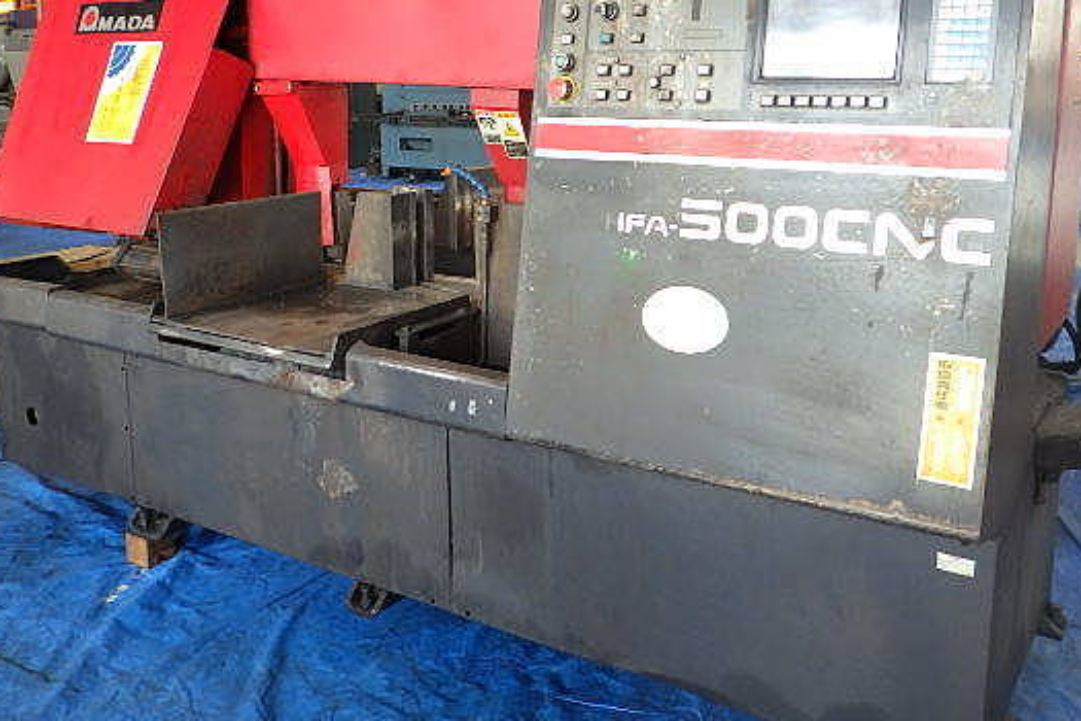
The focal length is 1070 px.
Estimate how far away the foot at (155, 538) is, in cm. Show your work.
Endpoints: (123, 538), (185, 538)
Actual span ≈ 16.6 cm
Span in the image = 185 - 123 = 62 px
Depth = focal length × actual span / span in the image = 1070 × 16.6 / 62 = 286.5 cm
